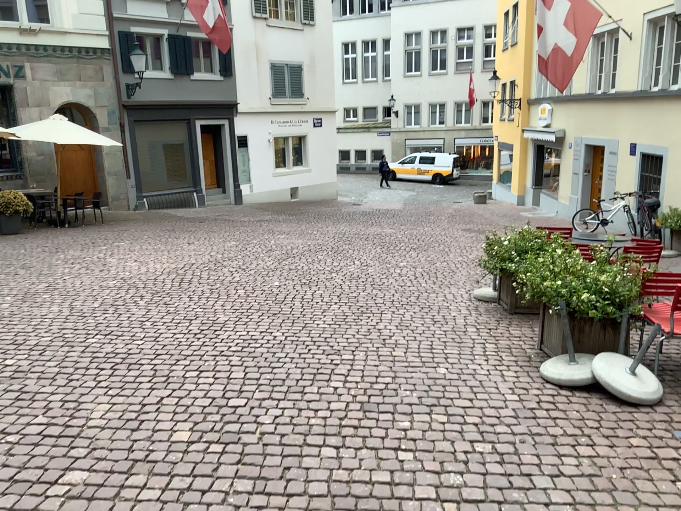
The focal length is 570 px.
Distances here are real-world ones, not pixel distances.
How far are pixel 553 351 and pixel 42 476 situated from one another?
3.48 meters

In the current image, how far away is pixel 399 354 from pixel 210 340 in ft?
5.39

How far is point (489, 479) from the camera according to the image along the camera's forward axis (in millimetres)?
2783

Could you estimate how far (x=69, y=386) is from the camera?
388 centimetres

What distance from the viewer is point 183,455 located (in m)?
2.95

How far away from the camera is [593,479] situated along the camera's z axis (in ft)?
9.20

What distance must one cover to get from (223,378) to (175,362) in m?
0.54

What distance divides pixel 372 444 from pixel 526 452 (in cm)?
83

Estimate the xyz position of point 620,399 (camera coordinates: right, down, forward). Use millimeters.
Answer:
(1901, 956, 3773)

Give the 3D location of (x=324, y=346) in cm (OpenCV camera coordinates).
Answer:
(-9, 77, 486)

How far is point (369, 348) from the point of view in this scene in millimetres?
4824

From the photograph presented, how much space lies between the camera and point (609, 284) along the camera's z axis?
4.17 meters

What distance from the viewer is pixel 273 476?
2770 millimetres

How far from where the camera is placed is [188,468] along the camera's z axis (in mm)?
2820

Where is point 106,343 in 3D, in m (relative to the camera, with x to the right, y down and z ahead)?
(-1.97, 0.75, 4.87)

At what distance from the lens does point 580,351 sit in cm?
429

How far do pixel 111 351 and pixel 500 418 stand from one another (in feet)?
10.1

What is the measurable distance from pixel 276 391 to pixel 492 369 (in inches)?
65.8
